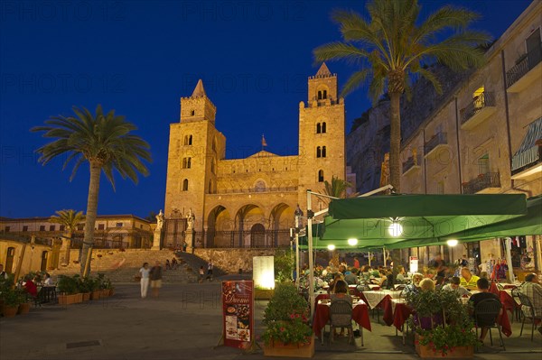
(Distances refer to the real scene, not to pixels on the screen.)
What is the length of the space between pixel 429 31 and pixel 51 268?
3824cm

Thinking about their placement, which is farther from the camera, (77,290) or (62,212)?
(62,212)

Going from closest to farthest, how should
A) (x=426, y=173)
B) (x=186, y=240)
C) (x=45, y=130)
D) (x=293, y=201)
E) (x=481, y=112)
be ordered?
(x=481, y=112) < (x=45, y=130) < (x=426, y=173) < (x=186, y=240) < (x=293, y=201)

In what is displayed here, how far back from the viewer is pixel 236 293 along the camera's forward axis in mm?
7000

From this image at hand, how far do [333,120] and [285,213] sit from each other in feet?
40.3

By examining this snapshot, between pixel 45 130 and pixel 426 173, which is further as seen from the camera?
pixel 426 173

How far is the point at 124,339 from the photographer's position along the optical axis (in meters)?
7.95

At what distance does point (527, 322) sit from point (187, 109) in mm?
49307

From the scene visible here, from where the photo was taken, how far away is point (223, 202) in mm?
48156

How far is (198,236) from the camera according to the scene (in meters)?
46.9

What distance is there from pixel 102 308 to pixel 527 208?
40.5 ft

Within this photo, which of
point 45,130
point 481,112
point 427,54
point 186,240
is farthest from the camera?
point 186,240

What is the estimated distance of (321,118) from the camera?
160 feet

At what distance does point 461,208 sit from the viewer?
6320 millimetres

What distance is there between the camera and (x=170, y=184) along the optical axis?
2002 inches

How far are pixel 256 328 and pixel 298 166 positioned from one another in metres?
41.5

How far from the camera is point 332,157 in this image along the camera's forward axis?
47156mm

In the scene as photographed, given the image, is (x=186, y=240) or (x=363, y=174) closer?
(x=186, y=240)

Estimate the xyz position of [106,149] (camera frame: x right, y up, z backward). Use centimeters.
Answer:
(-827, 154, -2095)

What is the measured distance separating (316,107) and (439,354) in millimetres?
44548

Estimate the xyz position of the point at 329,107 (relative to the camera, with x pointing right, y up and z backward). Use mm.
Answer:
(6795, 8427, -48688)

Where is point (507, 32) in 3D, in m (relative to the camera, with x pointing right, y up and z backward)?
(9.23, 5.75, -16.31)

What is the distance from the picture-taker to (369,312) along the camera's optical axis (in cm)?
1157
